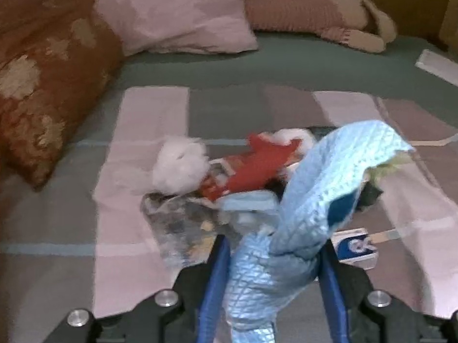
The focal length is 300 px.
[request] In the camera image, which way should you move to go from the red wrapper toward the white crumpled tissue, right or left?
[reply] left
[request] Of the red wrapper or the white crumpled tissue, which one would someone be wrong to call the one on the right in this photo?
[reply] the white crumpled tissue
